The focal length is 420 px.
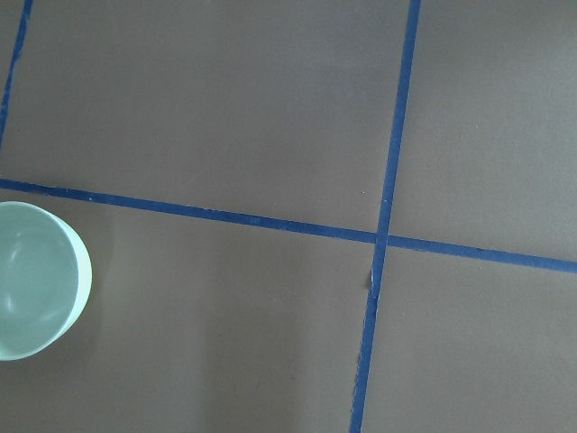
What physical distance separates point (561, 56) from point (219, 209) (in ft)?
1.159

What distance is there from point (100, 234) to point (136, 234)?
0.124 feet

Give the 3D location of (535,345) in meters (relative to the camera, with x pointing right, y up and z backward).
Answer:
(0.219, -0.117, -0.371)

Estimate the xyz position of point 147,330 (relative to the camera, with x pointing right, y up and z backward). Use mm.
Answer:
(-137, -112, -403)

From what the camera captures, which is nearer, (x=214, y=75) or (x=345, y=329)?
(x=345, y=329)

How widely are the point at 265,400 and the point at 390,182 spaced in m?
0.234

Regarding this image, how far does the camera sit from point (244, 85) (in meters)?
0.413

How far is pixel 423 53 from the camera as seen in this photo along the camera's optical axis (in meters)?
0.400

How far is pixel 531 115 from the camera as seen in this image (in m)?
0.386

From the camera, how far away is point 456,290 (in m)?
0.380

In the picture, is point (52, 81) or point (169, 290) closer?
point (169, 290)

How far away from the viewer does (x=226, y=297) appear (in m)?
0.398

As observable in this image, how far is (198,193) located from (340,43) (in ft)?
0.662

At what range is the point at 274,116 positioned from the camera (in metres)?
0.408

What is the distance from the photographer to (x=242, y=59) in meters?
0.416

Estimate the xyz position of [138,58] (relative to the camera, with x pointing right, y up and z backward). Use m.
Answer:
(-0.155, 0.161, -0.426)

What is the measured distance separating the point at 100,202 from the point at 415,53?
342 millimetres

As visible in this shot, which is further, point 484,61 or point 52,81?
point 52,81

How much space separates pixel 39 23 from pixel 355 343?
0.462 meters

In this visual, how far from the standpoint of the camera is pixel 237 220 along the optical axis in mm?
403

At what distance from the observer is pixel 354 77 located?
40.4cm
